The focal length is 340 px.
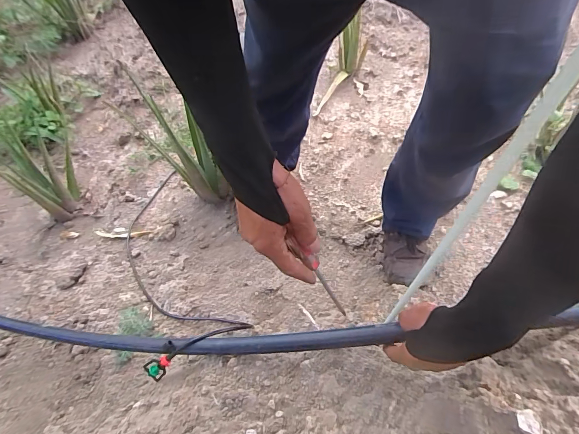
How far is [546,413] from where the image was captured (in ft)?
1.035

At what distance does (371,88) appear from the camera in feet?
4.256

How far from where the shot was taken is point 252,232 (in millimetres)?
333

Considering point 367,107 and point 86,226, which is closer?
point 86,226

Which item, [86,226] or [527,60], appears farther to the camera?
[86,226]

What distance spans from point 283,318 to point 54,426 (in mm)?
440

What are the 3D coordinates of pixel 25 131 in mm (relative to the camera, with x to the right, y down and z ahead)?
(-894, -290, 1150)

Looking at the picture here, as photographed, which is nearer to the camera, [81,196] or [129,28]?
[81,196]

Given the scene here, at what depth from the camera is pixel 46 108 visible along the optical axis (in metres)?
1.225

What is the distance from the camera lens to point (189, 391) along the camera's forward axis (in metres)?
0.514

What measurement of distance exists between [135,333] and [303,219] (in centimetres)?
53.4

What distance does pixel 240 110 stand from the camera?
32.0 centimetres

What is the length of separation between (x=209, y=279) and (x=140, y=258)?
223 mm

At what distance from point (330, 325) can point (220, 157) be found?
1.416ft

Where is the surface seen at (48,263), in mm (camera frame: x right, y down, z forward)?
(-674, 130, 949)

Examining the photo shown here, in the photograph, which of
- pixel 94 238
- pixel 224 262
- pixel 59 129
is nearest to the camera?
pixel 224 262

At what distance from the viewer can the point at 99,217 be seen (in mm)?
1035

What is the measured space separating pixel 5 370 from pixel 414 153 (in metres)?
0.955

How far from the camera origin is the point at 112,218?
1023 millimetres

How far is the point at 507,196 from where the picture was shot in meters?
0.941

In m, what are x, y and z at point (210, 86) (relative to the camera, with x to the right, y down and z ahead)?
(-0.073, -0.119, 0.313)

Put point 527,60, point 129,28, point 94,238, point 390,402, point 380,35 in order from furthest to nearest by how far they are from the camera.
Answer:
point 129,28 → point 380,35 → point 94,238 → point 390,402 → point 527,60

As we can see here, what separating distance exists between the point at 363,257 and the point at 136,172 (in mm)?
768
